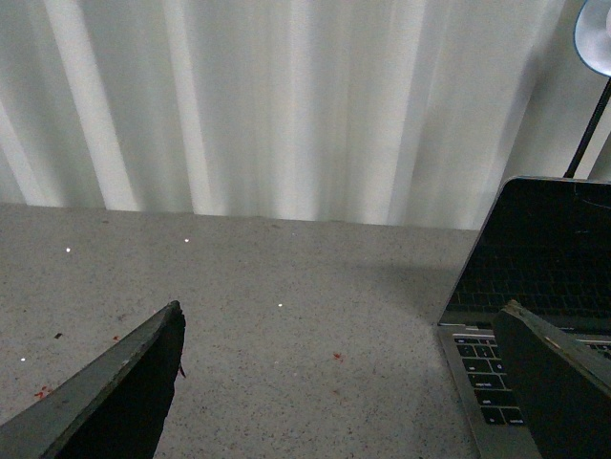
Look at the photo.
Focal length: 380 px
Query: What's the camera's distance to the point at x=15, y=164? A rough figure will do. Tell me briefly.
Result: The point at x=15, y=164 is at a depth of 0.62 metres.
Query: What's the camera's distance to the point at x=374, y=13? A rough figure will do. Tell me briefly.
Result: The point at x=374, y=13 is at a depth of 0.49 metres.
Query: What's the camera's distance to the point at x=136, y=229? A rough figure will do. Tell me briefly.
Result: The point at x=136, y=229 is at a depth of 0.61 metres.
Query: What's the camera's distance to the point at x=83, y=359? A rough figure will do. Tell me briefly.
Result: The point at x=83, y=359 is at a depth of 0.39 metres.
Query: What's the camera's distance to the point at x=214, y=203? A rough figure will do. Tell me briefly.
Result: The point at x=214, y=203 is at a depth of 0.63 metres.
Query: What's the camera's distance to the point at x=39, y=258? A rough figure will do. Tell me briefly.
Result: The point at x=39, y=258 is at a depth of 0.53 metres.
